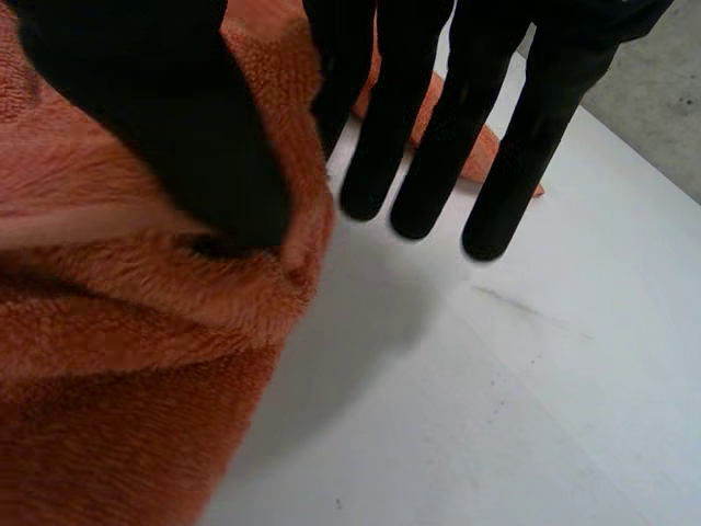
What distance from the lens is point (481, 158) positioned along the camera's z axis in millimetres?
277

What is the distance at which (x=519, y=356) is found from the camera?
0.20 m

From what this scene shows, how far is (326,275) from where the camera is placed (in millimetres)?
177

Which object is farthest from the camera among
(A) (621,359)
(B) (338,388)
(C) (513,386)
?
(A) (621,359)

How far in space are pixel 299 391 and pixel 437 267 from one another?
0.10 meters

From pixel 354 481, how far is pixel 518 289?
14.4cm

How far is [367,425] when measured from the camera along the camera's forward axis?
144mm

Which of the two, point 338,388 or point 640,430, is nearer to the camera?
point 338,388

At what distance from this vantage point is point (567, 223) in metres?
0.31

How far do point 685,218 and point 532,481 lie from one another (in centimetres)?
46.0

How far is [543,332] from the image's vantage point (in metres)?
0.22

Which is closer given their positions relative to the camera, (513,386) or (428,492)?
(428,492)

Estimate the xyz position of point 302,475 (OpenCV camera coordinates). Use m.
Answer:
(-0.013, 0.063, 0.125)

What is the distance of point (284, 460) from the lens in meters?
0.12

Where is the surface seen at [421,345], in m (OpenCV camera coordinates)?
(0.030, 0.035, 0.176)

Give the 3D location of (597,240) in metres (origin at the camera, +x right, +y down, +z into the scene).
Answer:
(0.185, -0.014, 0.316)

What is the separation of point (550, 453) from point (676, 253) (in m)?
0.31

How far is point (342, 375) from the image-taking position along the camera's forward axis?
5.95 inches

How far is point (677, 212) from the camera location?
478 millimetres

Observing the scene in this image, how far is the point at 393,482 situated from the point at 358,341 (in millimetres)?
49

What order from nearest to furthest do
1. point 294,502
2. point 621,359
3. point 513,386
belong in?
point 294,502 < point 513,386 < point 621,359

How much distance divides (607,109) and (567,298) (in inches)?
18.76

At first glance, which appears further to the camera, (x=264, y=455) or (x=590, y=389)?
(x=590, y=389)
